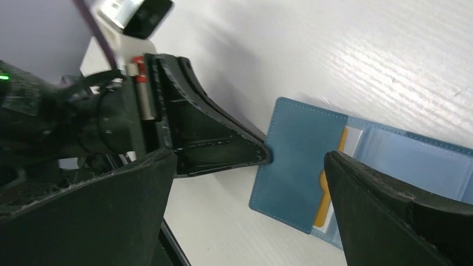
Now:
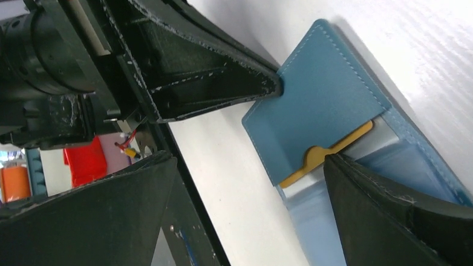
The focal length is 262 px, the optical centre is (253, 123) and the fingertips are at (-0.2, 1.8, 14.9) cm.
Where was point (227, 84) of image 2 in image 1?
[230, 152]
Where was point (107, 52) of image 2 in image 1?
[152, 118]
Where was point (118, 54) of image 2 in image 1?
[157, 121]
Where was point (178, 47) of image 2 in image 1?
[200, 121]
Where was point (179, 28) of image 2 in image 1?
[204, 108]
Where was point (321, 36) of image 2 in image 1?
[287, 105]
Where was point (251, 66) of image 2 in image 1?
[250, 138]
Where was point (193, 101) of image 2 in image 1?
[202, 164]
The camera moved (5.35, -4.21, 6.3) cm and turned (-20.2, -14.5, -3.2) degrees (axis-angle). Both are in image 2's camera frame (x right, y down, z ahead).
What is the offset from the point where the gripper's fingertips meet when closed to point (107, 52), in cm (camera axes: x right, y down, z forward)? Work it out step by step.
Same point in image 1: (152, 118)
Lens distortion: small
Corrected for the turn = (152, 118) rotated by (20.2, 14.5, 3.2) degrees = (222, 20)
Shift in x = 222 − 107 = 115 px
Pixels from centre = 222 − 253 = -31 px
Depth = (focal length × move right − pixels from centre × move ahead) ÷ shift = (262 × 5.35 − (-31) × 6.3) ÷ 115 = (1401.7 − (-195.3)) ÷ 115 = 1597 ÷ 115 = 13.9 cm
Right of the camera = (x − centre x) × depth ÷ focal length = (107 − 253) × 13.9 ÷ 262 = -7.7 cm
Down from the camera = (y − centre y) × depth ÷ focal length = (52 − 123) × 13.9 ÷ 262 = -3.8 cm
From the fingertips = (right, down, depth) − fingertips = (-7.7, -3.8, 13.9) − (-0.2, 1.8, 14.9) = (-7.5, -5.6, -1.0) cm
Between the fingers? no
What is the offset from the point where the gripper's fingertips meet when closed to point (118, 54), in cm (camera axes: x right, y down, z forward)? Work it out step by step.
Same point in image 1: (157, 121)
Lens distortion: small
Corrected for the turn = (157, 121) rotated by (20.2, 14.5, 3.2) degrees = (227, 23)
Shift in x = 227 − 118 = 109 px
Pixels from centre = 227 − 253 = -26 px
Depth = (focal length × move right − pixels from centre × move ahead) ÷ shift = (262 × 5.35 − (-26) × 6.3) ÷ 109 = (1401.7 − (-163.8)) ÷ 109 = 1565.5 ÷ 109 = 14.4 cm
Right of the camera = (x − centre x) × depth ÷ focal length = (118 − 253) × 14.4 ÷ 262 = -7.4 cm
Down from the camera = (y − centre y) × depth ÷ focal length = (54 − 123) × 14.4 ÷ 262 = -3.8 cm
From the fingertips = (right, down, depth) − fingertips = (-7.4, -3.8, 14.4) − (-0.2, 1.8, 14.9) = (-7.2, -5.6, -0.5) cm
Between the fingers? no
